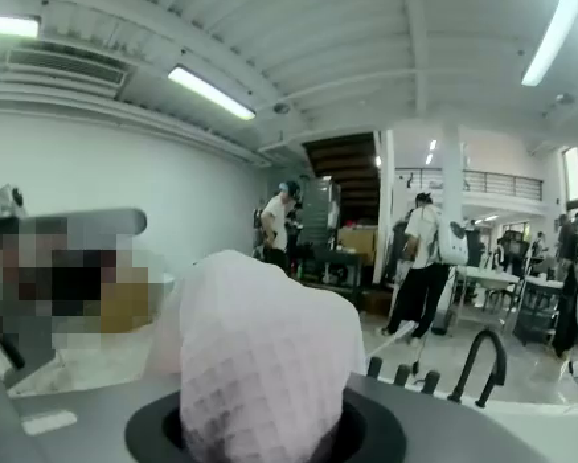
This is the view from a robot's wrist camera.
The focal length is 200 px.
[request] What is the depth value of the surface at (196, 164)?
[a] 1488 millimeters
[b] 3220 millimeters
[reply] [b] 3220 millimeters
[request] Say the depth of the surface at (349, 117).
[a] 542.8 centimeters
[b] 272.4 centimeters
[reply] [b] 272.4 centimeters
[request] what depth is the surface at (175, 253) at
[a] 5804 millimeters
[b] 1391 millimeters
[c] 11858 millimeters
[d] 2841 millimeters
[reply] [d] 2841 millimeters
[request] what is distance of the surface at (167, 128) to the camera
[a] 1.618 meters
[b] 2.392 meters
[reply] [b] 2.392 meters
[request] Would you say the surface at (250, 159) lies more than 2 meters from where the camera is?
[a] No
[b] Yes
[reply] [b] Yes
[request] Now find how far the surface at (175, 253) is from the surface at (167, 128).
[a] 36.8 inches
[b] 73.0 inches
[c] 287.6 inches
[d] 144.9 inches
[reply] [b] 73.0 inches
